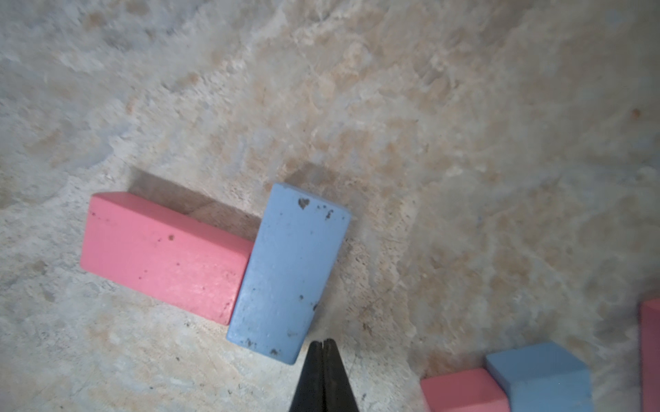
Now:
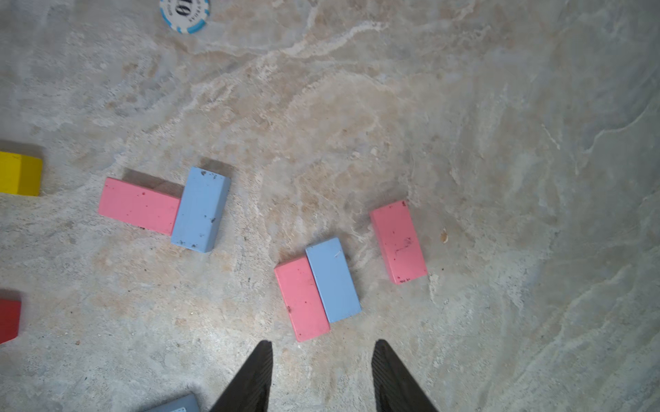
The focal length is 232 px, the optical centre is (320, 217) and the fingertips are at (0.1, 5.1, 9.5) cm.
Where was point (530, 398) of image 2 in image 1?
out of view
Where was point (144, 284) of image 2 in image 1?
[177, 381]
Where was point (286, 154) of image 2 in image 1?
[479, 162]
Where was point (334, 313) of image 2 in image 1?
out of view
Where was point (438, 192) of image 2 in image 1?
out of view
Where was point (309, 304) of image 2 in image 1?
out of view
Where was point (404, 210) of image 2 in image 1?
out of view
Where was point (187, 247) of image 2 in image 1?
[260, 351]
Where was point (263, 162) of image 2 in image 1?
[423, 176]
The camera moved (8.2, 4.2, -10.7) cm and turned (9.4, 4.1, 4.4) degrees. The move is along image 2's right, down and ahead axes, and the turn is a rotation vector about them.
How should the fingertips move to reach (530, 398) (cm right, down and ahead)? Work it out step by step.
In image 1: out of view, so can't triangulate
Estimated depth ≈ 20.7 cm
Right of the camera ≈ 18.9 cm
Down from the camera ≈ 15.1 cm
Offset = (right, down, depth) - fingertips = (18.9, 15.1, 20.7) - (0.1, 5.1, 9.5) = (18.8, 10.0, 11.2) cm
Is that point where the fingertips would close? no
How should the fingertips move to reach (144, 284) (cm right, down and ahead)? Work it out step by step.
In image 1: (177, 381)
Lens distortion: small
With the camera's turn undone = (177, 381) rotated by (-9.4, -4.1, -4.4) degrees = (145, 472)
Disparity in y = 472 - 284 = 188 px
Pixels from centre = 472 - 217 = 255 px
Depth = (focal length * move down - pixels from centre * move ahead) / disparity = (232 * 4.2 - 255 * (-10.7)) / 188 = (974.4 - (-2728.5)) / 188 = 3702.9 / 188 = 19.7 cm
Right of the camera ≈ -14.9 cm
Down from the camera ≈ 5.3 cm
Offset = (right, down, depth) - fingertips = (-14.9, 5.3, 19.7) - (0.1, 5.1, 9.5) = (-15.0, 0.2, 10.2) cm
Is that point where the fingertips would close? no
